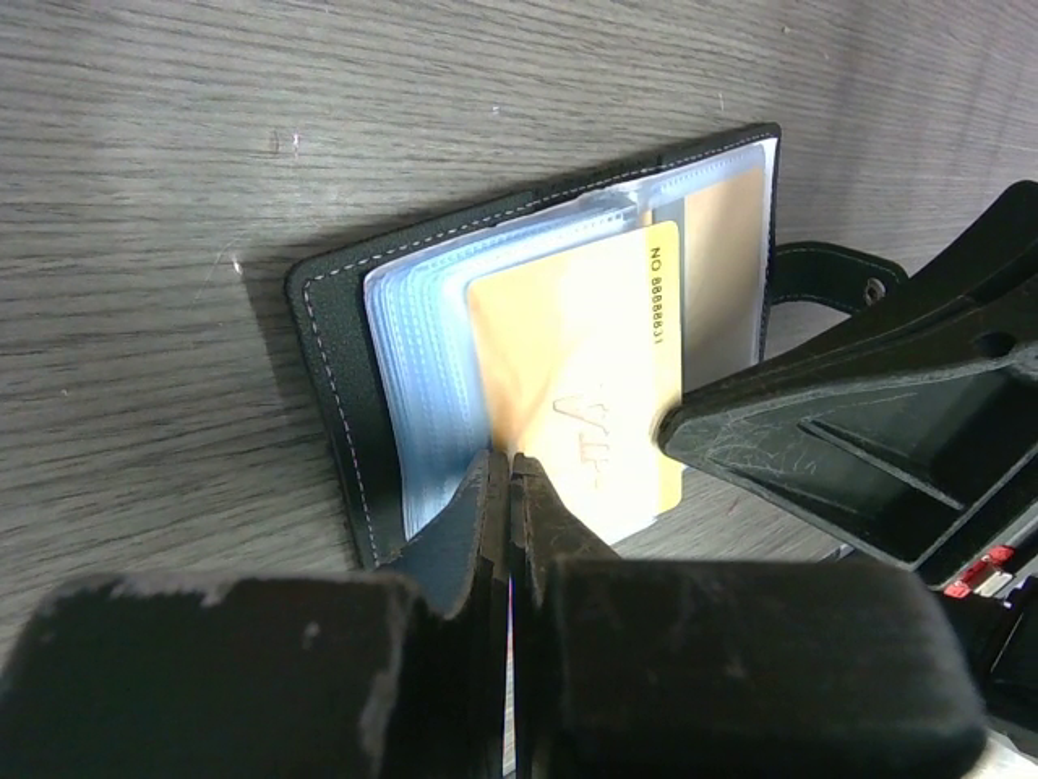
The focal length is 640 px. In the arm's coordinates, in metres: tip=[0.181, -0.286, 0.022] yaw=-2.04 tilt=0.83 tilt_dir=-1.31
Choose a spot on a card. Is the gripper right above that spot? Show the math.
Card: at (568, 336)
Spot straight below the gripper: (477, 454)
Offset right in the picture ≈ 0.017 m
Offset up in the picture ≈ 0.030 m
Picture right, in the arm's axes = (cos(yaw), sin(yaw)) = (cos(-2.04), sin(-2.04)) = (-0.452, -0.892)
Picture up, in the arm's axes = (-sin(yaw), cos(yaw)) = (0.892, -0.452)
Move = offset right × picture right + offset up × picture up = 0.017 × (-0.452, -0.892) + 0.030 × (0.892, -0.452) = (0.019, -0.029) m
Goal = tip + move = (0.181, -0.286) + (0.019, -0.029) = (0.200, -0.315) m
Distance to move = √(0.019² + (-0.029)²) = 0.035 m
Lined up (within 0.02 m)? 0.035 ≥ 0.02, so no
